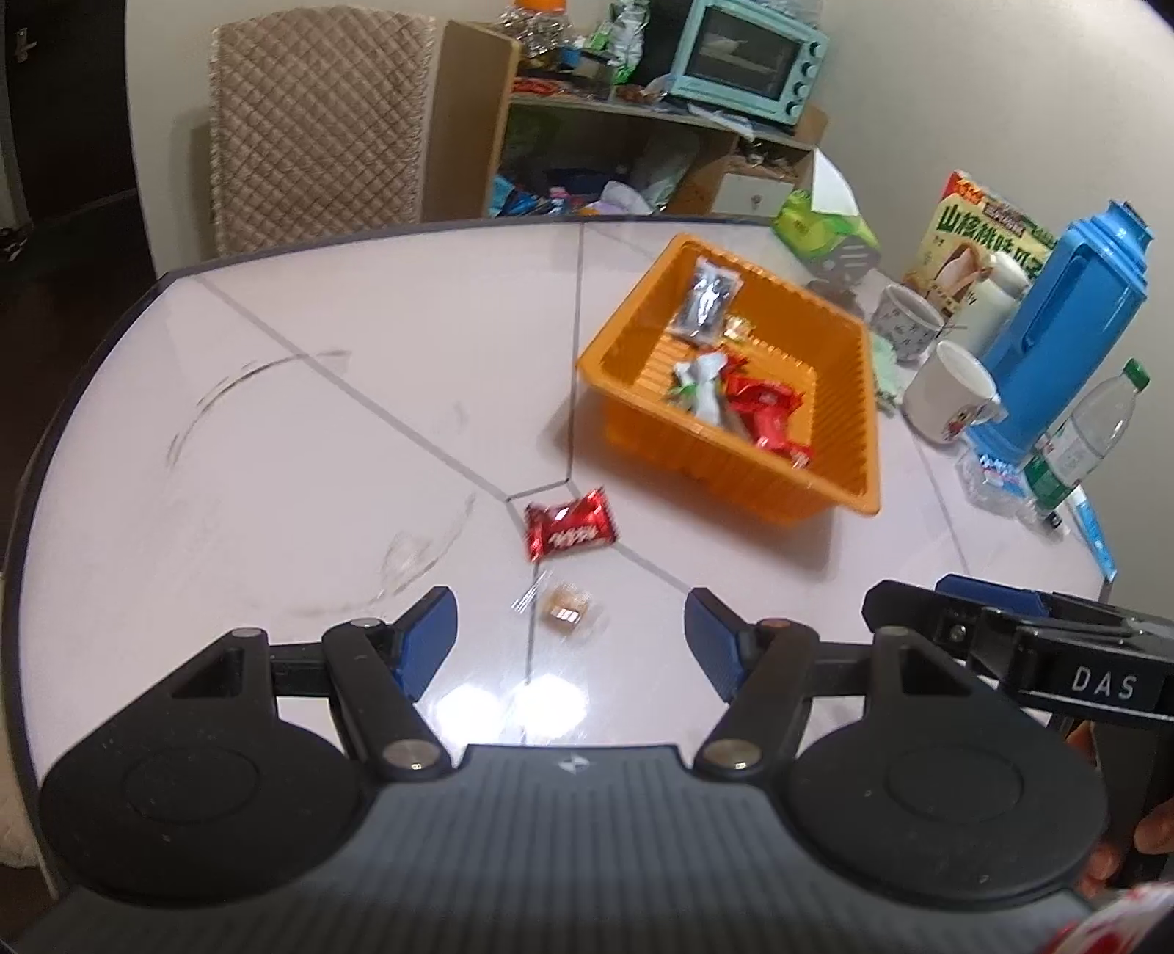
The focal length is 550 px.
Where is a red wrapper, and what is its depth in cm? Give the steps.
Position in the image: (585, 521)
Endpoints: (527, 534), (610, 514)
Size in the image = √((610 - 527)² + (534 - 514)²) = 85 px
Physical size ≈ 5.2 cm
Distance from the camera = focal length × physical size / size in the image = 550 × 5.2 / 85 = 33.6 cm
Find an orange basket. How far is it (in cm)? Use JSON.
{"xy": [808, 346], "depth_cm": 50.6}
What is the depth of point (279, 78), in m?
0.70
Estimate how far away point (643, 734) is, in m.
0.26
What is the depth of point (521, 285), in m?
0.50
